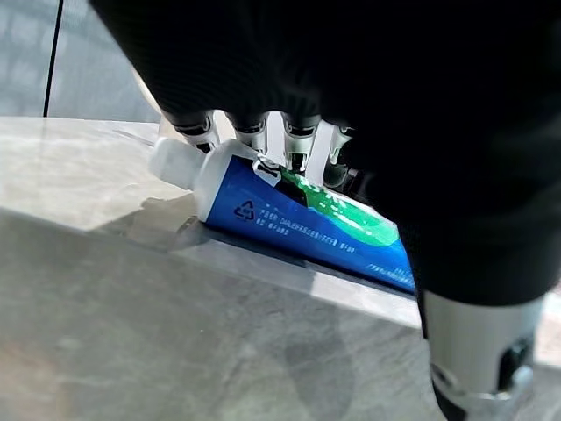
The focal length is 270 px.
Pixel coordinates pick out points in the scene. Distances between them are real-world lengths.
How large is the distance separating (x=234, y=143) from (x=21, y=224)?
7.2 centimetres

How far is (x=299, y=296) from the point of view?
103 mm

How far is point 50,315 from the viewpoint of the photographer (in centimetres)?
8.8

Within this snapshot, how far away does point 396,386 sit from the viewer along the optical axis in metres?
0.126

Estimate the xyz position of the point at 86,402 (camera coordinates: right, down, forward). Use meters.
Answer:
(-0.073, 0.065, 0.101)

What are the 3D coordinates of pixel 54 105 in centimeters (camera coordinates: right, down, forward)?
(-35.9, -19.1, 42.4)

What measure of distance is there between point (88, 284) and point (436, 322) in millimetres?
101

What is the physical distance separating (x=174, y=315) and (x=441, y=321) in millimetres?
83

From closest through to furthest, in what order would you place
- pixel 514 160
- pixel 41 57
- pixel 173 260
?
pixel 514 160, pixel 173 260, pixel 41 57

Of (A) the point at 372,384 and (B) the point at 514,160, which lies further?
(A) the point at 372,384

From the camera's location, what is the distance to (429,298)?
0.062 metres

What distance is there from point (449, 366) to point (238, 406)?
0.087 meters

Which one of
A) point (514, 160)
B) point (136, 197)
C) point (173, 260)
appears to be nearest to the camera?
point (514, 160)

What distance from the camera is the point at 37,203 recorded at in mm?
84

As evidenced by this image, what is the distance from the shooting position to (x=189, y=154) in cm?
11.1

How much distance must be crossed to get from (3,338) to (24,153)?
7.4 centimetres

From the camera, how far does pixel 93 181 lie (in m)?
0.114

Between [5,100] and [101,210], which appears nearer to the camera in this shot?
[101,210]

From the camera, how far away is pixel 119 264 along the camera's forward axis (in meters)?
0.087

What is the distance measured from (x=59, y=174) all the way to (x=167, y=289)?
0.218 ft

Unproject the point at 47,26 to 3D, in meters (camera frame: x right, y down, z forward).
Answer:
(-0.348, -0.296, 0.392)

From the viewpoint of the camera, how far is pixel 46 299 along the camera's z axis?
0.284 ft
